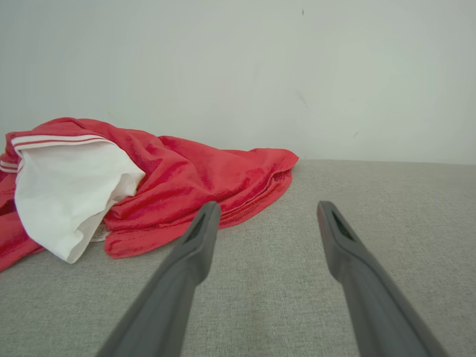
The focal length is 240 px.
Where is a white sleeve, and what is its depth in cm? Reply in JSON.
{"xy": [65, 193], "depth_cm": 22.7}
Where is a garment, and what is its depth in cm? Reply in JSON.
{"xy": [193, 174], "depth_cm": 27.1}
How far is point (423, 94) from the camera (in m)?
0.581
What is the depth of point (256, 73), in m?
0.520
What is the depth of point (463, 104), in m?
0.602
